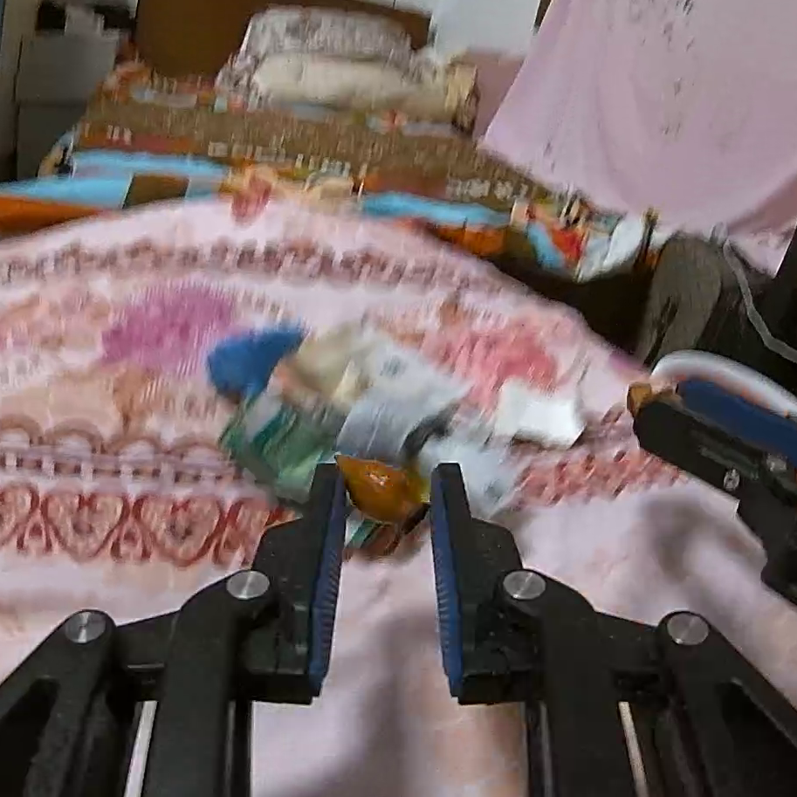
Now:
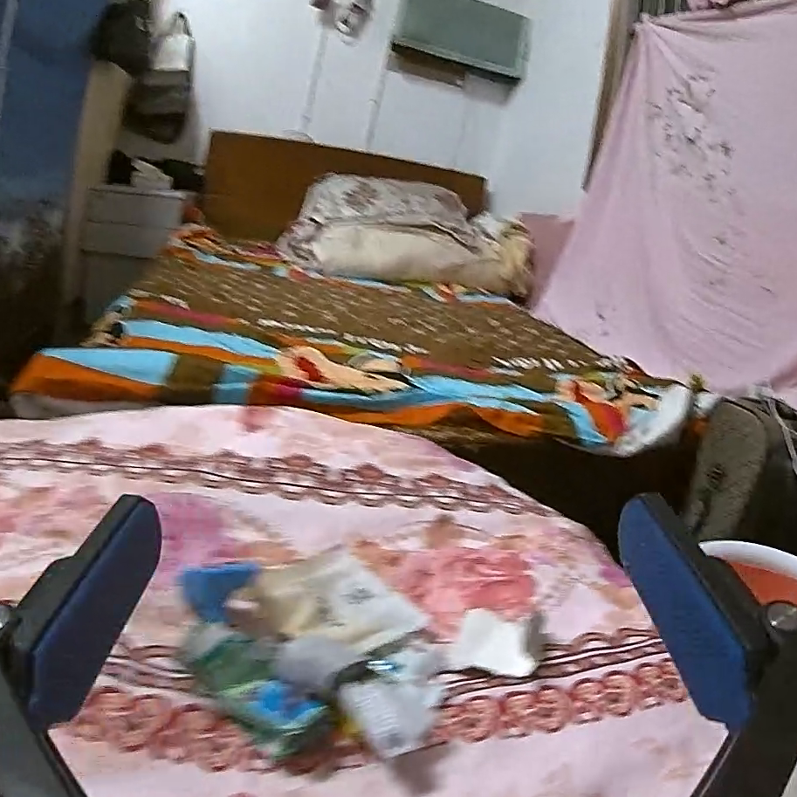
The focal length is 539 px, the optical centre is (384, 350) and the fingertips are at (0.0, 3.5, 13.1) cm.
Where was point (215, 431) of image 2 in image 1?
[205, 224]
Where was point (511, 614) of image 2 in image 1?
[541, 388]
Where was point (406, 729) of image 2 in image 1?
[499, 482]
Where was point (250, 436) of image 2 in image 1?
[245, 227]
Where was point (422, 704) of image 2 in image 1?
[497, 463]
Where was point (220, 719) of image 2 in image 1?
[278, 509]
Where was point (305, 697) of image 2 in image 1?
[384, 463]
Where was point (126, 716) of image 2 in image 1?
[175, 523]
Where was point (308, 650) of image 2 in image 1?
[375, 412]
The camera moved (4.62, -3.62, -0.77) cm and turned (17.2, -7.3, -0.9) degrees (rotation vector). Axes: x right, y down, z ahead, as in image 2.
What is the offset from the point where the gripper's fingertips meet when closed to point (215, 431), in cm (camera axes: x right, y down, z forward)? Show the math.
Match in image 1: (205, 224)
Lens distortion: small
Without the rotation = (205, 224) rotated by (-17.2, 7.3, 0.9) degrees = (283, 388)
Disparity in x = 283 - 215 = 68 px
Pixels from centre = 283 - 384 = -101 px
Depth = (focal length * move right - pixels from centre * move ahead) / disparity = (539 * 4.62 - (-101) * (-0.77)) / 68 = (2490.18 - 77.77) / 68 = 2412.41 / 68 = 35.5 cm
Right of the camera: about -11.6 cm
Down from the camera: about 5.5 cm
From the fingertips = (right, down, depth) - fingertips = (-11.6, 5.5, 35.5) - (0.0, 3.5, 13.1) = (-11.6, 2.0, 22.4) cm
If I closed now, would that point be between the fingertips? no
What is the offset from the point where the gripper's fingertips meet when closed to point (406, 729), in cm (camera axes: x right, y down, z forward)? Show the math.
Match in image 1: (499, 482)
Lens distortion: large, but it has little effect on this depth
Without the rotation = (499, 482) rotated by (-17.2, 7.3, 0.9) degrees = (591, 686)
Disparity in x = 591 - 406 = 185 px
Pixels from centre = 591 - 384 = 207 px
Depth = (focal length * move right - pixels from centre * move ahead) / disparity = (539 * 4.62 - 207 * (-0.77)) / 185 = (2490.18 - (-159.39)) / 185 = 2649.57 / 185 = 14.3 cm
Right of the camera: about 0.7 cm
Down from the camera: about 12.3 cm
From the fingertips = (right, down, depth) - fingertips = (0.7, 12.3, 14.3) - (0.0, 3.5, 13.1) = (0.7, 8.8, 1.2) cm
If I closed now, would that point be between the fingertips? no
